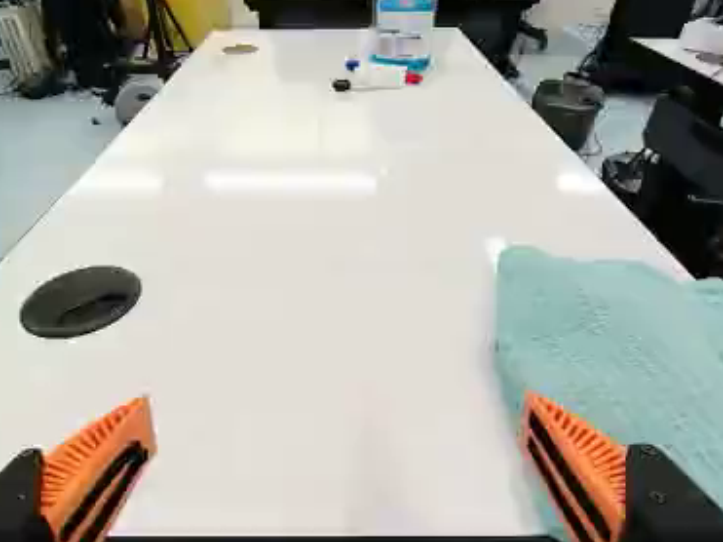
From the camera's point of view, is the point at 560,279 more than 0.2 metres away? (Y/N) Y
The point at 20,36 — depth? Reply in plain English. Its depth is about 2.51 metres.
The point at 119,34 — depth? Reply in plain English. That's 2.62 metres.
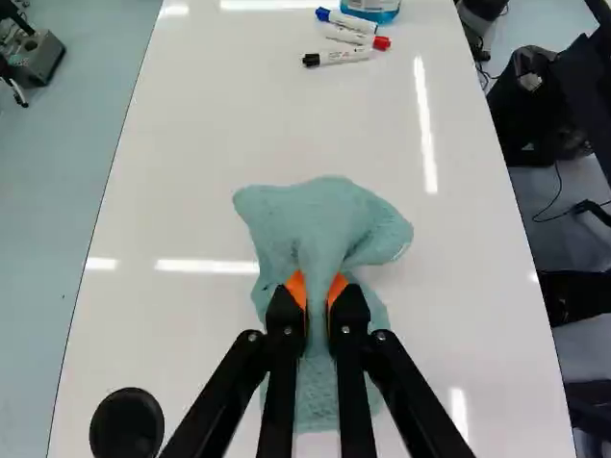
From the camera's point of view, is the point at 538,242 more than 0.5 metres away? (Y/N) Y
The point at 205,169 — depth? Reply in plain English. Its depth is about 0.35 metres.
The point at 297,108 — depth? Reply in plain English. That's 0.38 metres.
